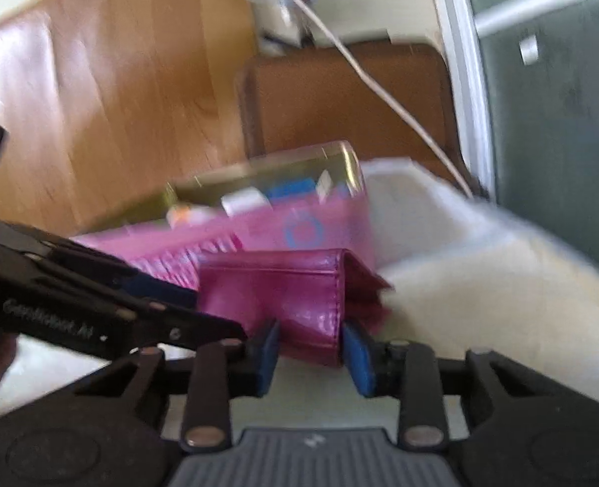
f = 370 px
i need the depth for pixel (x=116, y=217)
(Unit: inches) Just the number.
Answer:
17.0
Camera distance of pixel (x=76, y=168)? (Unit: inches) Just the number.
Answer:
25.1
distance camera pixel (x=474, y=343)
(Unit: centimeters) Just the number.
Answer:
16.5
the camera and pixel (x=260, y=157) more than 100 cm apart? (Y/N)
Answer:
N.
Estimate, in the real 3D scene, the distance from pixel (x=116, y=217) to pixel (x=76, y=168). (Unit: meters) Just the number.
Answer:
0.319
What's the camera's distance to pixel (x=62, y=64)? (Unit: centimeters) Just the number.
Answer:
56.6
